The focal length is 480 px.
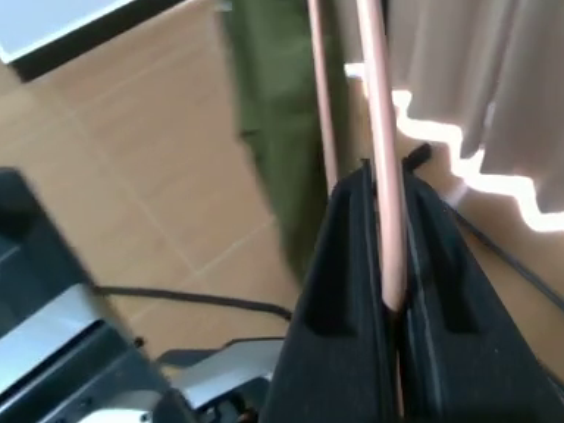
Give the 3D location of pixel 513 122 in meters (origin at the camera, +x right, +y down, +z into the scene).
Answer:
(0.540, -0.209, 1.061)

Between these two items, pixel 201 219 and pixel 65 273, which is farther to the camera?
pixel 201 219

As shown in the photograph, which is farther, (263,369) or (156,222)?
(156,222)

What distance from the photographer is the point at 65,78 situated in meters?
1.76

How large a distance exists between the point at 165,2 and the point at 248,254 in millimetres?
1155

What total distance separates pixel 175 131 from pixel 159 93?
18.5cm

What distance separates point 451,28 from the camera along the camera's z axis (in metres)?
1.02

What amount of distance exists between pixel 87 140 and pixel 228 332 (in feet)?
2.71

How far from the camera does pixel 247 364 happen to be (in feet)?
2.77

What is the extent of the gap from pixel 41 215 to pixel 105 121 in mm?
1159

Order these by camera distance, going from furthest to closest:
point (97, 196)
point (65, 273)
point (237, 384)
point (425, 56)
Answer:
1. point (97, 196)
2. point (425, 56)
3. point (237, 384)
4. point (65, 273)

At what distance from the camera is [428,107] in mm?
1265

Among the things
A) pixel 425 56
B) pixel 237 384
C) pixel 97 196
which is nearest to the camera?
pixel 237 384

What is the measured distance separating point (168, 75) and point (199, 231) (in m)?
0.62

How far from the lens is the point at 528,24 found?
0.85m

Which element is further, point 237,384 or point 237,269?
point 237,269

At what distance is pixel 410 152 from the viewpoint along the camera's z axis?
4.282 ft

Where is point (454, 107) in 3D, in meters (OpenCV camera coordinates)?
(0.452, -0.273, 1.211)

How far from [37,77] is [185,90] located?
586 millimetres

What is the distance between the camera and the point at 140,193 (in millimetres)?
1444

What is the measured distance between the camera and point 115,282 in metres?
1.31

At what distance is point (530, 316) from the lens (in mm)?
1006

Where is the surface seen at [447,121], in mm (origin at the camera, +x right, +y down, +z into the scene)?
(450, -248, 1263)
